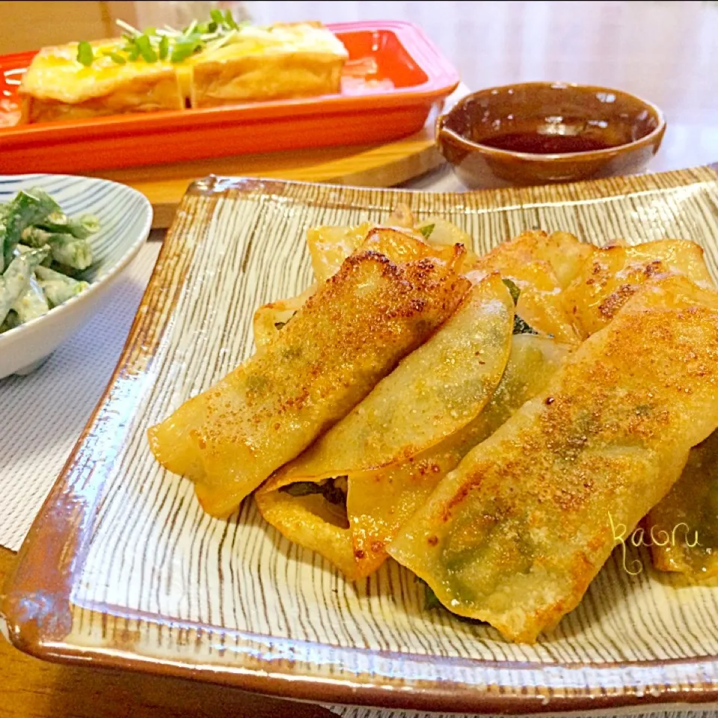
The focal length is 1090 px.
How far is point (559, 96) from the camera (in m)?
0.430
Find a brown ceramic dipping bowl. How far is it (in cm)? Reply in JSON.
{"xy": [548, 134], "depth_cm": 42.9}
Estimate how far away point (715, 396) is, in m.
0.255
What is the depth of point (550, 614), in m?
0.245
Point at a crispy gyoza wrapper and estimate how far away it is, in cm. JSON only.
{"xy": [307, 372], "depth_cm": 28.0}
